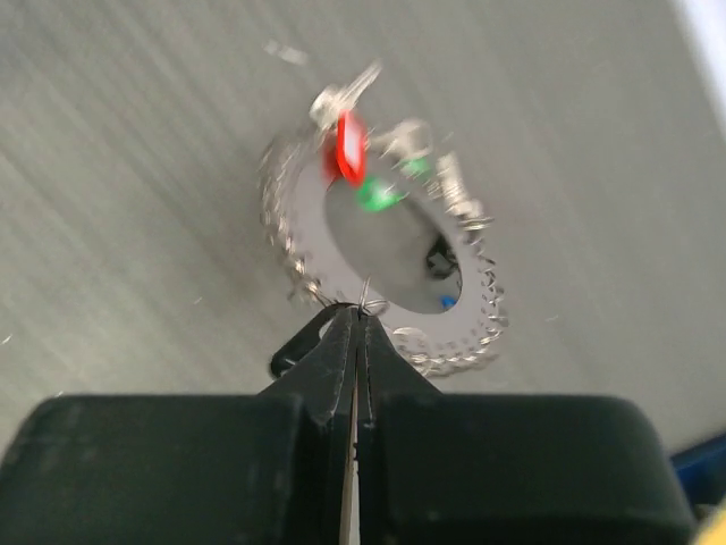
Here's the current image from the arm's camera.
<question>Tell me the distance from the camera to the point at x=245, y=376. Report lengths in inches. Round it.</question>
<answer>10in.</answer>
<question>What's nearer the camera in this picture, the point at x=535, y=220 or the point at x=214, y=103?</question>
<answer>The point at x=214, y=103.</answer>
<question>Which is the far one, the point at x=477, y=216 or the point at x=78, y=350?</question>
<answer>The point at x=477, y=216.</answer>
